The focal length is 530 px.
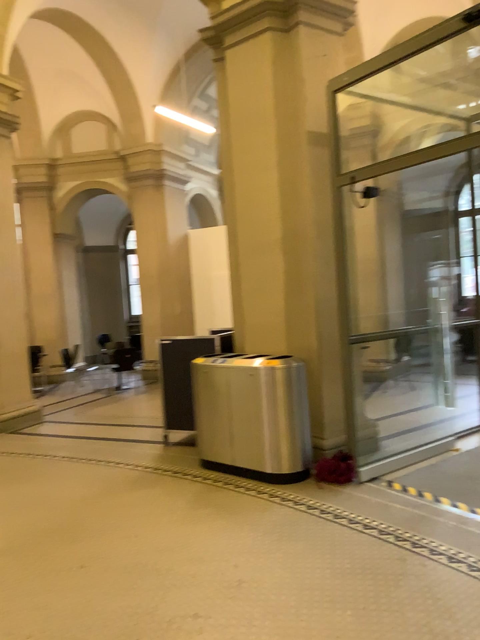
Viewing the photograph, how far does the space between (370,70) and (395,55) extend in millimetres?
223

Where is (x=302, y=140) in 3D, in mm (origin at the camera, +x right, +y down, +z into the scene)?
(558, -1615, 4836)

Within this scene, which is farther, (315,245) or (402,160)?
(315,245)

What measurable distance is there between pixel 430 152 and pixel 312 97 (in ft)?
5.00

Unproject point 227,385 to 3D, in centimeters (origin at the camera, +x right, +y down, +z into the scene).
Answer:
(-12, 58, 462)

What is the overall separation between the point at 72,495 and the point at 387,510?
8.22 feet

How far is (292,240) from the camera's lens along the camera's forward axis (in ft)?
16.2

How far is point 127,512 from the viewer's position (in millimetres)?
3961

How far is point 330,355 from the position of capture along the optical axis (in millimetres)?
4711

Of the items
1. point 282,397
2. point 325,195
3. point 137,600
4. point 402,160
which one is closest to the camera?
point 137,600

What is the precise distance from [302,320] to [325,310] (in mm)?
292

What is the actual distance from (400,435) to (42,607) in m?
3.30

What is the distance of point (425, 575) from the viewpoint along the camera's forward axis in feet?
9.36

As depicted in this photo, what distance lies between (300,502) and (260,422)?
74cm

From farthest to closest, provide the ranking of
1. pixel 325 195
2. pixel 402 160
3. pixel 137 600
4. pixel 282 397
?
pixel 325 195 → pixel 282 397 → pixel 402 160 → pixel 137 600

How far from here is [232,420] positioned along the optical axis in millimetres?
4617

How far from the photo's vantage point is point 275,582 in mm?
2869

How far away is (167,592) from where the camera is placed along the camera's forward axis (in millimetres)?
2855

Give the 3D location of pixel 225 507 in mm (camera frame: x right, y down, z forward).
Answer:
(-118, 1396, 3932)

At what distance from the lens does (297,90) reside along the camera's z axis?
16.0ft

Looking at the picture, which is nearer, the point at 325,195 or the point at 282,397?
the point at 282,397

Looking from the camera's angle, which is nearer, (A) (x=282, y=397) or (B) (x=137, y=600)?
(B) (x=137, y=600)

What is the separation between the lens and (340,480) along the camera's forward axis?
13.7ft
